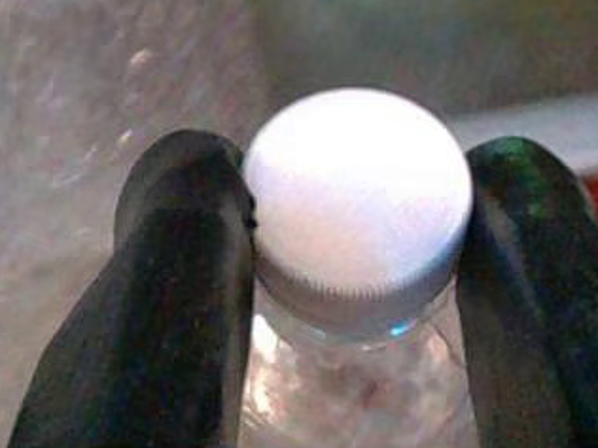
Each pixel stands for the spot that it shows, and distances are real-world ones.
[INFO] the spot at [436, 246]–the spot at [532, 307] distance: 2 cm
[INFO] the spot at [279, 435] depth value: 13 cm
[INFO] distance camera to the spot at [186, 191]: 9 cm
[INFO] depth of the spot at [532, 307]: 7 cm
[INFO] range to the spot at [148, 333]: 7 cm
[INFO] sensor-to-spot at [334, 392] distance: 12 cm
[INFO] the spot at [436, 246] depth value: 9 cm
[INFO] depth to the spot at [271, 180]: 9 cm
